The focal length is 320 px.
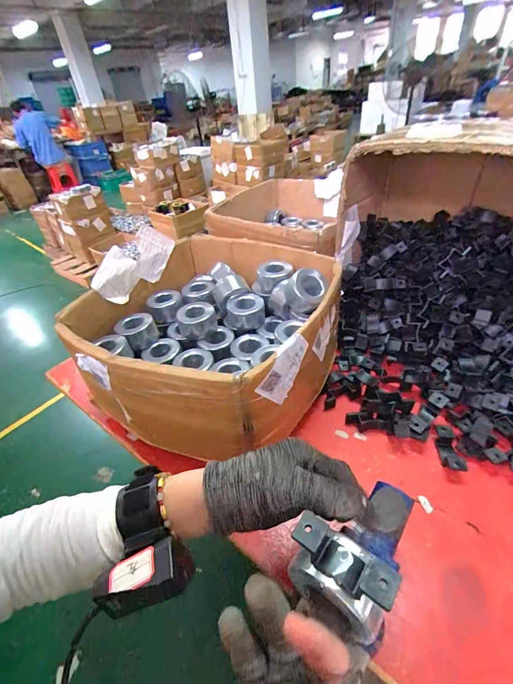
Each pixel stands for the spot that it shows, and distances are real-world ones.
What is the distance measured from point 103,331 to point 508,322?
634 millimetres

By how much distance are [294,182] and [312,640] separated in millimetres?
960

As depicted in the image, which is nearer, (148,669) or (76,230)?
(148,669)

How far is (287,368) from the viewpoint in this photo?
36.1cm

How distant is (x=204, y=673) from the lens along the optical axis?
1.341 feet

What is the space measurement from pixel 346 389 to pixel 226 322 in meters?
0.23

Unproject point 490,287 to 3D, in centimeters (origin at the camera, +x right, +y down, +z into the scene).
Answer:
(37.4, -8.8, 51.6)

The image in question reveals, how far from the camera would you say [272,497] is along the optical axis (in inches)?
9.31

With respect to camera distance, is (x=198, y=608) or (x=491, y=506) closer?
(x=491, y=506)

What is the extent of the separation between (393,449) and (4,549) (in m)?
0.43

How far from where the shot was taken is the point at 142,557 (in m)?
0.24

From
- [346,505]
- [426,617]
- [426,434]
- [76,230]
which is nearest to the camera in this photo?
[346,505]

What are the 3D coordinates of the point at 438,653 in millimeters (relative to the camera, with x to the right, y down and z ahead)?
(158, 270, 281)

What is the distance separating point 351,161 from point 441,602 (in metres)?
0.59

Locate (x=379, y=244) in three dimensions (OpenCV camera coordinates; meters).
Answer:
(0.237, -0.190, 0.620)

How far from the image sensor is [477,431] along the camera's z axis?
0.41m

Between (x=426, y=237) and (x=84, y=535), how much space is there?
67.4 cm

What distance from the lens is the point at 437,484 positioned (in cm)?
39.7

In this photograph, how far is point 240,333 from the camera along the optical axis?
53.9 cm

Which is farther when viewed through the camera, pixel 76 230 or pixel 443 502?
pixel 76 230

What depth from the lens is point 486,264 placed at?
0.52 meters

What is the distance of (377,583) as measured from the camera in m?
0.18

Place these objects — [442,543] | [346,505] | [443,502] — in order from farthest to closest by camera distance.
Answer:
[443,502] > [442,543] > [346,505]
